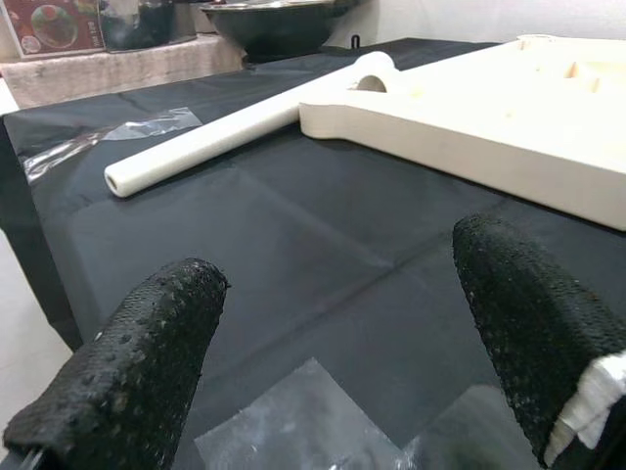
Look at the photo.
* **the point at 191,118-the point at 425,343 closer to camera:** The point at 425,343.
* **the point at 107,355-the point at 66,17 closer to camera:** The point at 107,355.
* **the point at 277,227-the point at 424,158 closer to camera:** The point at 277,227.
* **the point at 375,331 observed depth:** 18.0 cm.
